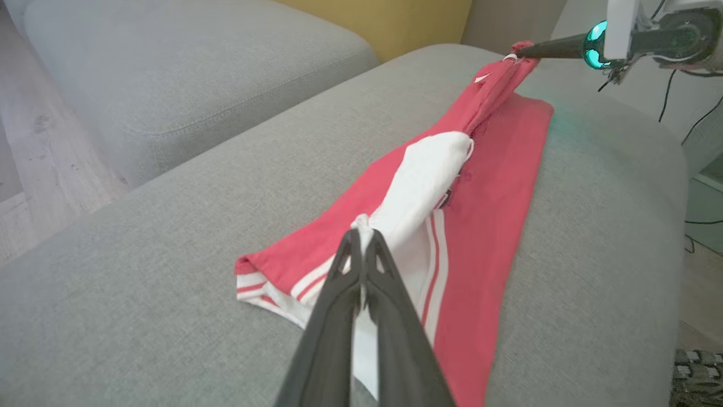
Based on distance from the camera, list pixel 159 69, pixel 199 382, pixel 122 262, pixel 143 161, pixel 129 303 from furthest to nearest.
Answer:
pixel 159 69 → pixel 143 161 → pixel 122 262 → pixel 129 303 → pixel 199 382

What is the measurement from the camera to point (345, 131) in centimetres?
33.1

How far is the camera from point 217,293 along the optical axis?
0.20 m

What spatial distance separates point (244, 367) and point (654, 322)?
324 mm

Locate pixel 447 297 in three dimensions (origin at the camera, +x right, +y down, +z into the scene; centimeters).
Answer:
(6.1, 5.9, 19.7)

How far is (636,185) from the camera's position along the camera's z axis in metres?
0.32

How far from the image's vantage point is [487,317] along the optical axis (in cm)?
19.4

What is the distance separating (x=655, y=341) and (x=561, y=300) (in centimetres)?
8.6

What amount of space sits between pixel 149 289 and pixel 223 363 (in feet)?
0.28

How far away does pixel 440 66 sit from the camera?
1.564 ft

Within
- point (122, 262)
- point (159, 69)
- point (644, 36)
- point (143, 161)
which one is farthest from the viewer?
point (159, 69)

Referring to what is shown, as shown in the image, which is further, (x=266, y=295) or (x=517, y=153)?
(x=517, y=153)

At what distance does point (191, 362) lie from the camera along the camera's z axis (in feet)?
0.57

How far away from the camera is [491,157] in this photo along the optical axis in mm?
300

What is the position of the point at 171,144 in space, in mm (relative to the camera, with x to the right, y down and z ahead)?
(-283, -106, 405)

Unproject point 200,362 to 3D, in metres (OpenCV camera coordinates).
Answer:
(-0.103, 0.094, 0.172)

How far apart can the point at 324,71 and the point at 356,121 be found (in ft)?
0.89

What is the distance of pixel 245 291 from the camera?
19.5 cm

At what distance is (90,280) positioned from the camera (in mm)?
208

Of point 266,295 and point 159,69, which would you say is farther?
point 159,69

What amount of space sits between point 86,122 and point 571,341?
2.653 feet

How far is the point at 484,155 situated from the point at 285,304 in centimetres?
25.2

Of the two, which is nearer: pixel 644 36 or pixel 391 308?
pixel 391 308
